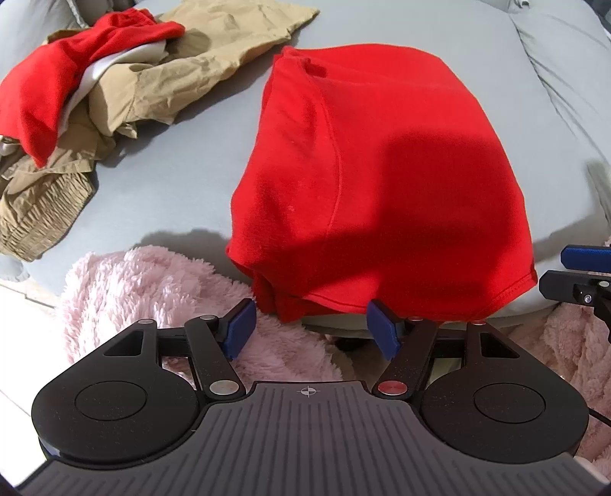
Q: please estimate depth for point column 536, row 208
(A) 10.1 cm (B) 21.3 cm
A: (B)
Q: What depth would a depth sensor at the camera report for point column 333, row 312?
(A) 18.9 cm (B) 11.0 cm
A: (A)
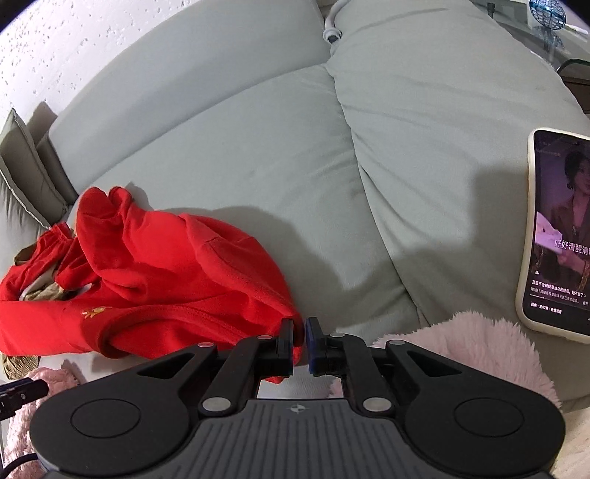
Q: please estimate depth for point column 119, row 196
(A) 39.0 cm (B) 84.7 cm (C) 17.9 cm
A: (A)
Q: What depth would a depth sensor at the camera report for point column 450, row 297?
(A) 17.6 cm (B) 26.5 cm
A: (A)
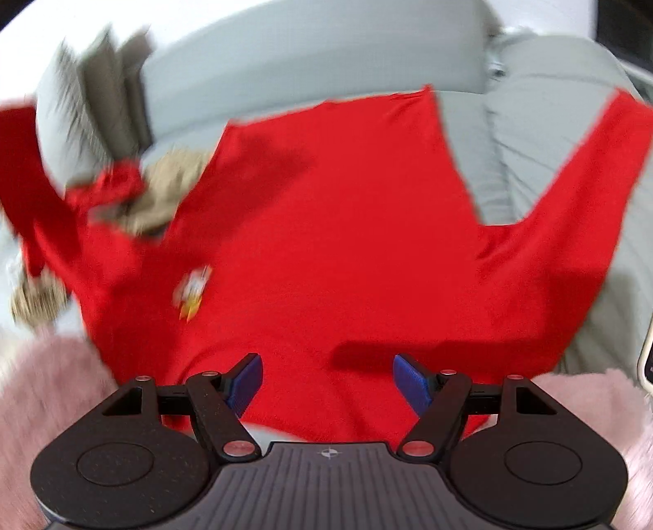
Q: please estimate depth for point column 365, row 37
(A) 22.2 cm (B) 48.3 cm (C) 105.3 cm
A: (B)
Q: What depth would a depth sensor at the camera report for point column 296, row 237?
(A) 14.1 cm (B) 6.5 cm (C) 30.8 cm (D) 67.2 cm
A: (C)
